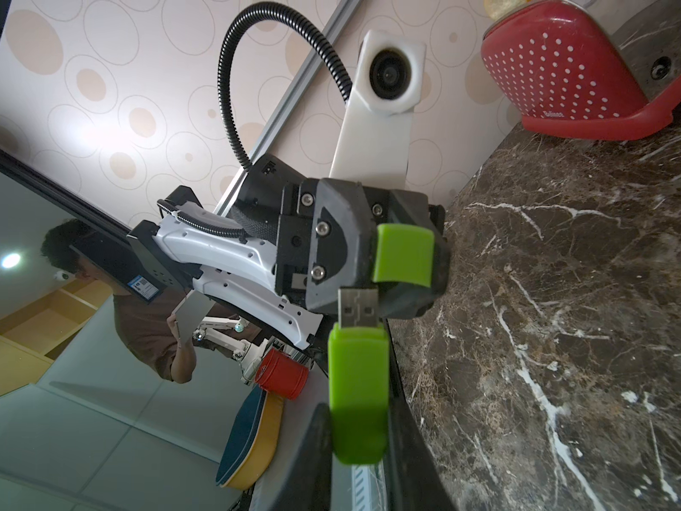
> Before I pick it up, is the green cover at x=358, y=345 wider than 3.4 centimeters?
Nope
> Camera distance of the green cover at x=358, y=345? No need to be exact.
3 inches
